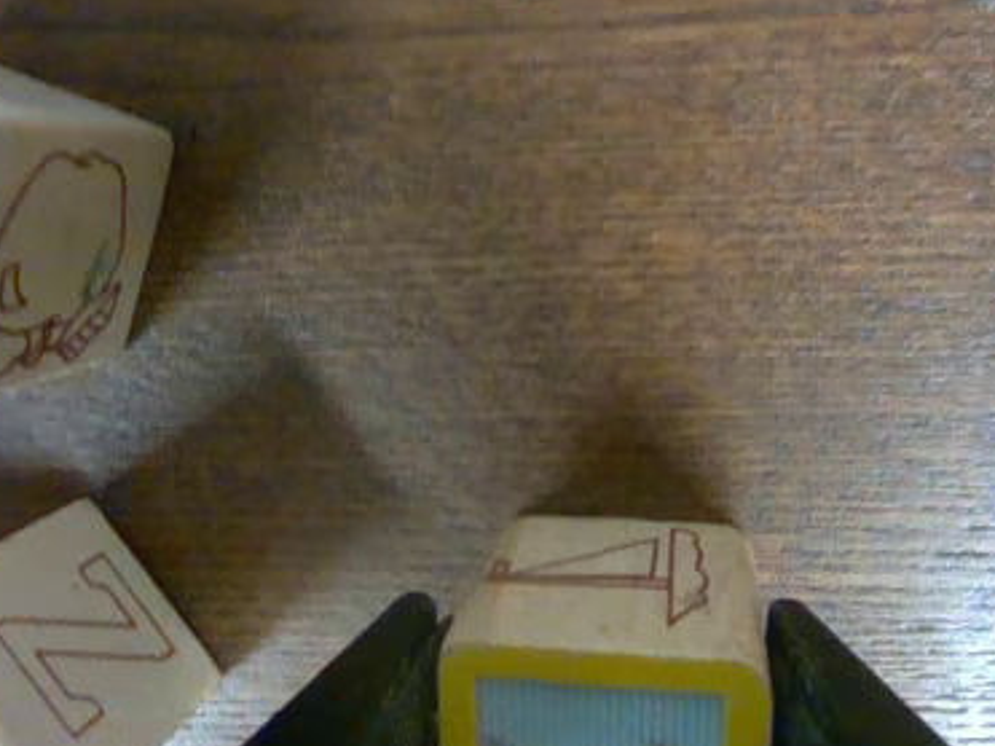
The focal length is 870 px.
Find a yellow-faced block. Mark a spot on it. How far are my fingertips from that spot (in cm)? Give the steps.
Where the fingertips would meet: at (593, 641), depth ≈ 9.5 cm
Yellow-faced block: at (607, 674), depth ≈ 7.5 cm
Ahead = object depth - fingertip depth = 7.5 - 9.5 = -2.0 cm
Right of the fingertips ≈ 0.1 cm
Down from the fingertips ≈ -0.4 cm
Straight-line distance = sqrt(ahead^2 + right^2 + down^2) = sqrt((-2.0)^2 + 0.1^2 + (-0.4)^2) = 2.0 cm
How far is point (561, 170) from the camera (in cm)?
10.2
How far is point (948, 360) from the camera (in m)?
0.10
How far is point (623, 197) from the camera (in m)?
0.10
